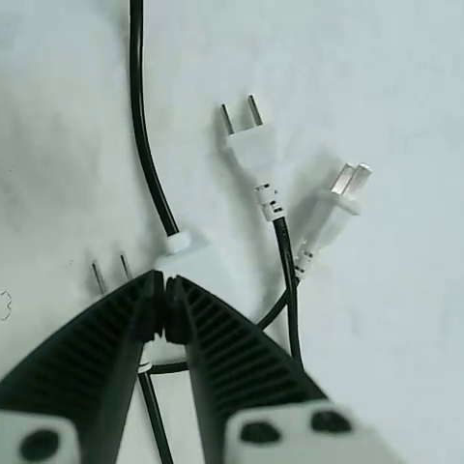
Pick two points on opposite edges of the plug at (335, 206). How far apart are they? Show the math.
True span ≈ 4.8 cm
Opposite edges: (298, 250), (369, 168)
Span in the image = √((369 - 298)² + (250 - 168)²) = 108 px
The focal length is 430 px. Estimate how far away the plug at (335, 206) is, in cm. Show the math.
Depth = focal length × true span / span in the image = 430 × 4.8 / 108 = 19.1 cm
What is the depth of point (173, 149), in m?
0.193
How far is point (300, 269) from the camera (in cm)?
19.5
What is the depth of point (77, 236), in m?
0.194
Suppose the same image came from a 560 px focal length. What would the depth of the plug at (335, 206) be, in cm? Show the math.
Depth = focal length × true span / span in the image = 560 × 4.8 / 108 = 24.9 cm
